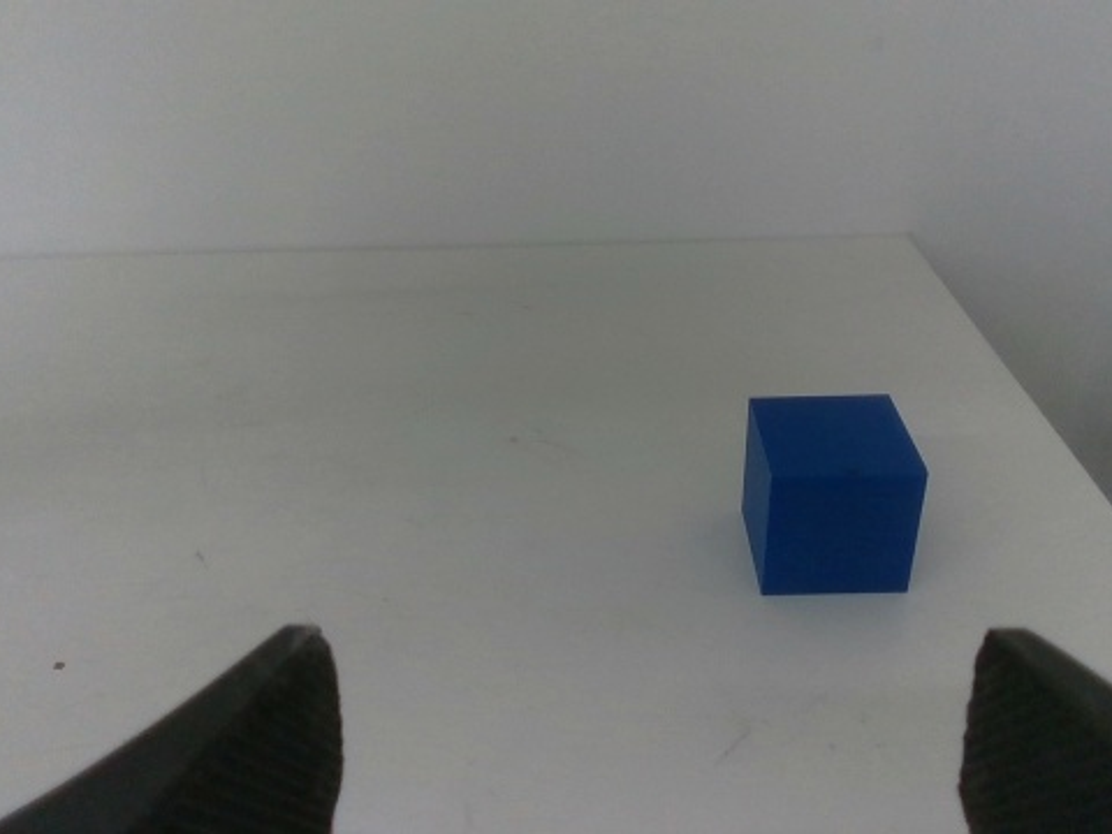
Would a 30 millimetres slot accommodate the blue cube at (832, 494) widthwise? nope
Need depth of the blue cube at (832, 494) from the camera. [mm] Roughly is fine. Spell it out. three hundred forty-two millimetres
